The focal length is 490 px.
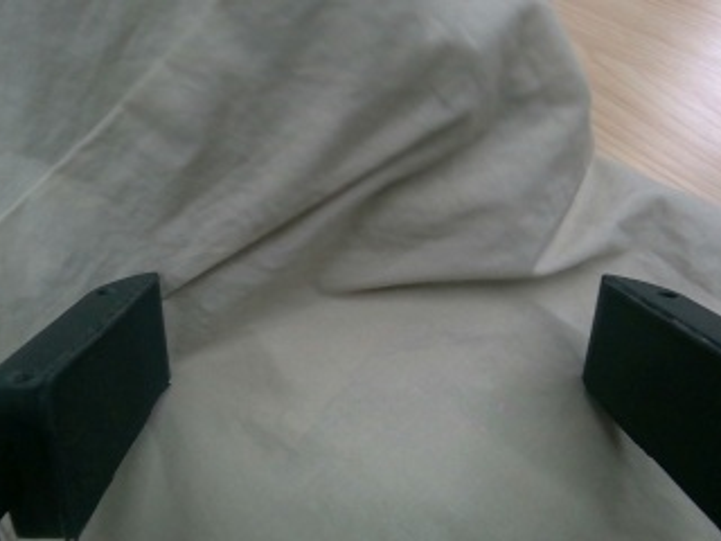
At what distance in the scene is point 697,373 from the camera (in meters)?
0.071

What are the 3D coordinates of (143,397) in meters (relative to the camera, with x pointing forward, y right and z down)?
(0.082, -0.037, 0.022)

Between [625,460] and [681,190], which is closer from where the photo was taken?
[625,460]

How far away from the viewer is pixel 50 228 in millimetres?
99

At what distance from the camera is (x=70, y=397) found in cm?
6.1

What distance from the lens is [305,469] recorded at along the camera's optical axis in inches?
3.40

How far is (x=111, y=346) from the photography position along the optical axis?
0.071 meters

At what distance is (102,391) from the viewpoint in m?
0.069

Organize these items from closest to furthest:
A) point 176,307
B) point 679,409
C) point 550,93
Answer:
point 679,409 → point 176,307 → point 550,93

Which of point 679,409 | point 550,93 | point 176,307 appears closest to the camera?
point 679,409

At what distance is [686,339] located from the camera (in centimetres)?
7.3

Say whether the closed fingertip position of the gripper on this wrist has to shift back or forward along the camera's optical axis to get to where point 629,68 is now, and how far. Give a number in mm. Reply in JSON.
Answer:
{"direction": "forward", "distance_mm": 36}

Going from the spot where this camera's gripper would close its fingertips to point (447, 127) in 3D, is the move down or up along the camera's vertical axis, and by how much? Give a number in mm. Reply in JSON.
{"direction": "up", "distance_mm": 38}

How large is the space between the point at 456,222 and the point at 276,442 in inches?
2.26

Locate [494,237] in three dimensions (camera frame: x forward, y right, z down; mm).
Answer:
(104, 28, -7)

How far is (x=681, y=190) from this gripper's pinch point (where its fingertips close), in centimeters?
7.4

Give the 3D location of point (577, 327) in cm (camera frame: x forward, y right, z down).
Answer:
(9.9, 4.3, 1.1)

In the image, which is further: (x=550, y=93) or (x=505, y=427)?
(x=550, y=93)

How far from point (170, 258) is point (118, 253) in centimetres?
1.2

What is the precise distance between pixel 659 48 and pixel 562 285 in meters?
0.100

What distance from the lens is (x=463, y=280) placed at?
105 mm

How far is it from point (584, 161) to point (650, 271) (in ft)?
0.095

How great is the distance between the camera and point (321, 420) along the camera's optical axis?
0.091m

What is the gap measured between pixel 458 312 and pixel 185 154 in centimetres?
6.7

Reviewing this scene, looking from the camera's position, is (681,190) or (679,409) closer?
(679,409)

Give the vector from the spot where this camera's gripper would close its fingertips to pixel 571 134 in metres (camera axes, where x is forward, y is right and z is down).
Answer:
(0.004, 0.046, -0.038)

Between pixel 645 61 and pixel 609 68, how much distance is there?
12 mm
